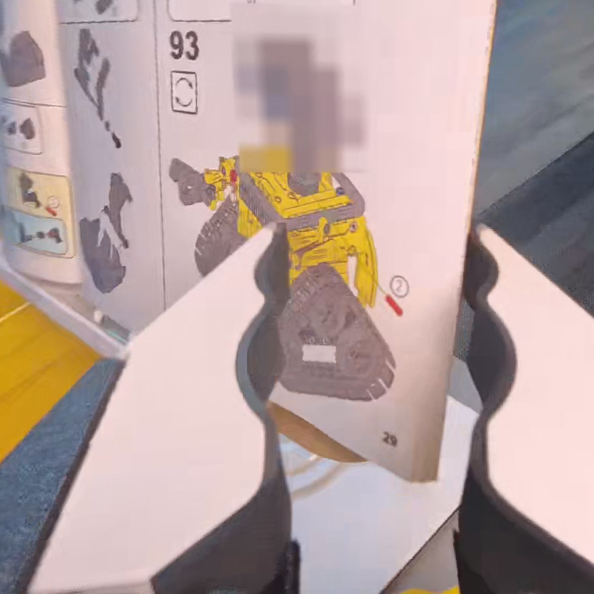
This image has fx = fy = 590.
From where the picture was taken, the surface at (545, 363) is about 87 millimetres away.
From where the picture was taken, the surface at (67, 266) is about 248 millimetres away.
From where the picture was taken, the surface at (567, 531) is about 63 millimetres away.
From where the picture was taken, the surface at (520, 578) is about 68 millimetres away.
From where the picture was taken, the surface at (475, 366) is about 109 millimetres away.
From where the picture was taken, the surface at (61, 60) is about 220 millimetres away.
